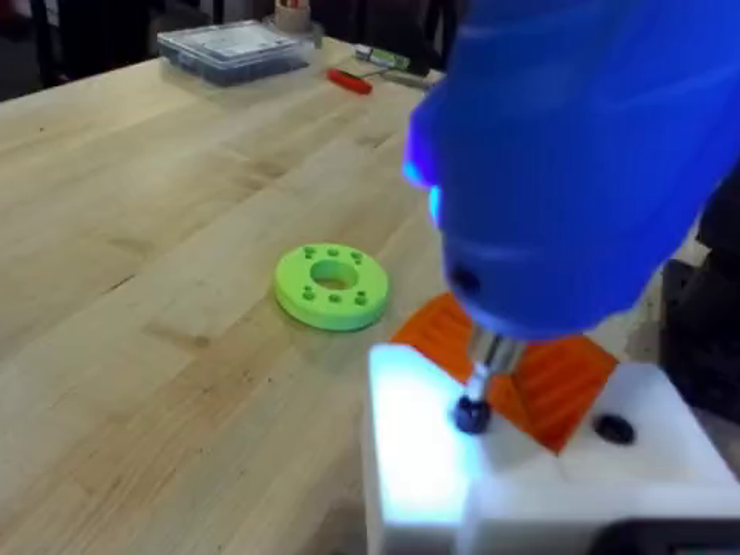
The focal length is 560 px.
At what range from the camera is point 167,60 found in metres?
0.784

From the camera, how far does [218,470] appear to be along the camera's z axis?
30.4 centimetres

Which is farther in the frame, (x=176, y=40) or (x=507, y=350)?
(x=176, y=40)

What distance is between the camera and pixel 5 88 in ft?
8.088

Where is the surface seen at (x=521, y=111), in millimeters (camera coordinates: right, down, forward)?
(22, -24, 82)

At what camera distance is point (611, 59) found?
7.5 cm

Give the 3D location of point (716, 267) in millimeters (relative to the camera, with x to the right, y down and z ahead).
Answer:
(254, -7, 425)

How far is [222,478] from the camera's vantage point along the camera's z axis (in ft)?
0.985

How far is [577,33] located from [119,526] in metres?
0.290

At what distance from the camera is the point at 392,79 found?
893 millimetres

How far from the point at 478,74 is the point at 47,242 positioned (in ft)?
1.423

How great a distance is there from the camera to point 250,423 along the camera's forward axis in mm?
333

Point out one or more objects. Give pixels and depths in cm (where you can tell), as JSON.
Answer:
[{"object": "small black screw", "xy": [474, 415]}, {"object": "bright-green disc", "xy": [332, 289], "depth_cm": 44.2}]

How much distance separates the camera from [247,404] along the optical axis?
1.124 feet

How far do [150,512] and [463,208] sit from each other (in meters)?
0.256

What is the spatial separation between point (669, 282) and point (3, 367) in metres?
0.545

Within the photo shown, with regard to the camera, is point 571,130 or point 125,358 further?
point 125,358

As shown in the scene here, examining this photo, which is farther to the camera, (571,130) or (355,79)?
(355,79)
